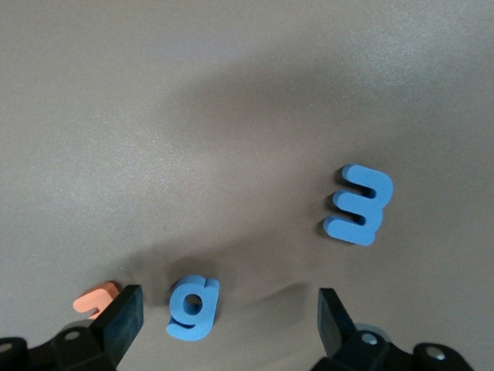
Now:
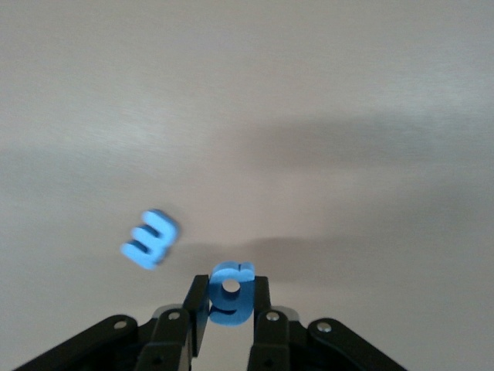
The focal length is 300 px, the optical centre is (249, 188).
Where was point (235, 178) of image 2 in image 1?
[446, 84]
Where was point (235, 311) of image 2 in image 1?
moved
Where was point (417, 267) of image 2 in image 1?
out of view
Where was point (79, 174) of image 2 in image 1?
[237, 152]
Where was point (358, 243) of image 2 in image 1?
out of view
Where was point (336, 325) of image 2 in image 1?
on the gripper
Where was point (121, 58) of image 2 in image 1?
out of view
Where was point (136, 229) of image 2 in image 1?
[340, 196]
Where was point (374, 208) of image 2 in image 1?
out of view
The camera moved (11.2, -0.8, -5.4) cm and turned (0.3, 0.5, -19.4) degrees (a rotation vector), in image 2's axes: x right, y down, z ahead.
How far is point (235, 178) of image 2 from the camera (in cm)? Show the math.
Same point in image 1: (446, 84)
Lens distortion: small
With the camera's turn undone = (446, 84) rotated by (-0.3, -0.5, 19.4) degrees = (465, 157)
Parallax in x = 465 - 235 = 230 px
Pixels from centre = 465 - 249 = 216 px
Depth = (focal length * move right - pixels from centre * move ahead) / parallax = (300 * 11.2 - 216 * (-5.4)) / 230 = (3360 - (-1166.4)) / 230 = 4526.4 / 230 = 19.7 cm
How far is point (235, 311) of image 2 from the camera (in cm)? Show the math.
Same point in image 1: it moved, so can't triangulate
Estimated depth ~ 14.5 cm
